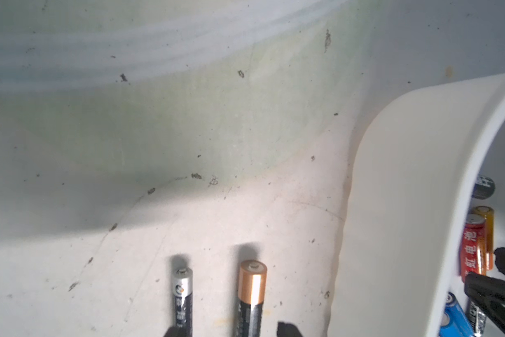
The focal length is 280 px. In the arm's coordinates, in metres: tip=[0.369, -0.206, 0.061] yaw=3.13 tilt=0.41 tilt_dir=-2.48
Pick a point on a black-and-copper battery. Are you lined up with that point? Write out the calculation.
Black-and-copper battery: at (252, 275)
Where the gripper would land: (201, 257)
Gap right in the image: about 0.023 m
Gap up in the image: about -0.008 m
Image right, in the arm's axes = (cos(yaw), sin(yaw)) = (cos(3.13), sin(3.13)) = (-1.000, 0.012)
Image up, in the arm's axes = (-sin(yaw), cos(yaw)) = (-0.012, -1.000)
Move = gap right * image right + gap up * image up = 0.023 * (-1.000, 0.012) + (-0.008) * (-0.012, -1.000) = (-0.023, 0.008) m
New position = tip + move = (0.369, -0.206) + (-0.023, 0.008) = (0.346, -0.198) m
Distance to move = sqrt((-0.023)^2 + 0.008^2) = 0.024 m
Lined up (within 0.02 m)? 0.024 >= 0.02, so no
